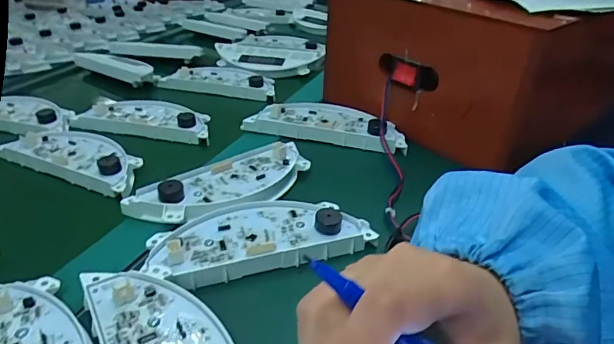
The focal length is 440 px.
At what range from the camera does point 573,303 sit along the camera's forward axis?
209mm

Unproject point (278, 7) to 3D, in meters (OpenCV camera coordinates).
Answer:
(-0.071, -0.406, 1.088)

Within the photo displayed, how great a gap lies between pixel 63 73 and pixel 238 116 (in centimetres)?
32.3

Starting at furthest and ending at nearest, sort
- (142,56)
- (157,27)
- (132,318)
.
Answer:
(157,27) → (142,56) → (132,318)

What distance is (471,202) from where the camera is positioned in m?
0.29

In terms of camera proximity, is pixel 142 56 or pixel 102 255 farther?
pixel 142 56

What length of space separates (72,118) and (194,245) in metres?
0.33

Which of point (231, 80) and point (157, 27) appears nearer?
point (231, 80)

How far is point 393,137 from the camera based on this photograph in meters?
0.48

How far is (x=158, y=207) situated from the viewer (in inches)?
14.18

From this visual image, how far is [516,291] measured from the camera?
0.720 ft

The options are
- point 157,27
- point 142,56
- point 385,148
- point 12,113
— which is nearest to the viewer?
point 385,148

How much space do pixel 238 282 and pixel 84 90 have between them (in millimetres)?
593

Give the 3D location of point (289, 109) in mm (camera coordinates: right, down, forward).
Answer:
(-20, -75, 527)

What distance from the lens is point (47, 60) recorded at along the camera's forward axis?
72.8 cm

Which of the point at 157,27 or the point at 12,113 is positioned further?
the point at 157,27

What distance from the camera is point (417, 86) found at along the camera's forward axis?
0.47 m

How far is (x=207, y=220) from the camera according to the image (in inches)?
13.80

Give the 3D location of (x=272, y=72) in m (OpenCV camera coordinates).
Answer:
(-0.055, -0.158, 0.698)

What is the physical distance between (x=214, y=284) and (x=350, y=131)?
250 millimetres

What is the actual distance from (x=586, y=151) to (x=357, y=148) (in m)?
0.22

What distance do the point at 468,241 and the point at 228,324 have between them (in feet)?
0.54

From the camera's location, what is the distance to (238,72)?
690mm
